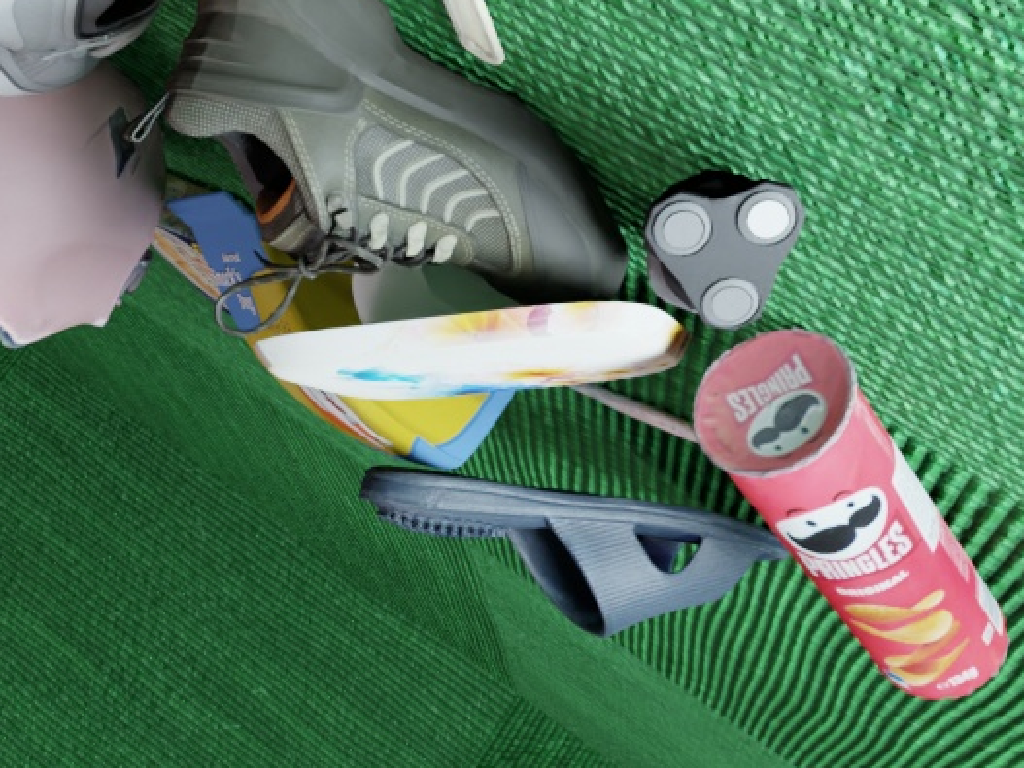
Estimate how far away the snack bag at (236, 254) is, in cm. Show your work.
Edges: (172, 197), (478, 448)
True span across the view ≈ 23.3 cm
Span in the image = √((478 - 172)² + (448 - 197)²) = 396 px
Focal length ≈ 1780 px
Depth = focal length × true span / span in the image = 1780 × 23.3 / 396 = 104.7 cm
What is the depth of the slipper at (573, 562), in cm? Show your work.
Edges: (359, 492), (786, 554)
True span across the view ≈ 25.2 cm
Span in the image = √((786 - 359)² + (554 - 492)²) = 431 px
Depth = focal length × true span / span in the image = 1780 × 25.2 / 431 = 104.1 cm
